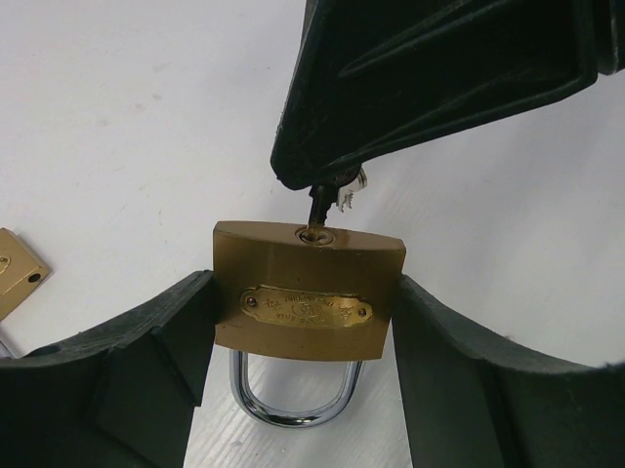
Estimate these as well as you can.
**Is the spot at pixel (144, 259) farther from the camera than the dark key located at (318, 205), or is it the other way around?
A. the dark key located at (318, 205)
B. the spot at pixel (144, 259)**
B. the spot at pixel (144, 259)

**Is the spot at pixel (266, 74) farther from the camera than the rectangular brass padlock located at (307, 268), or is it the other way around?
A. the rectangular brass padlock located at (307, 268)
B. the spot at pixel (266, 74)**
B. the spot at pixel (266, 74)

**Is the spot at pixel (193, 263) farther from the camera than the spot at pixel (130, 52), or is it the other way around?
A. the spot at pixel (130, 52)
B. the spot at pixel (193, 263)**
A. the spot at pixel (130, 52)

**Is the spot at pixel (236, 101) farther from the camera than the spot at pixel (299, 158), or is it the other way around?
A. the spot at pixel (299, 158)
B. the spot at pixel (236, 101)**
B. the spot at pixel (236, 101)

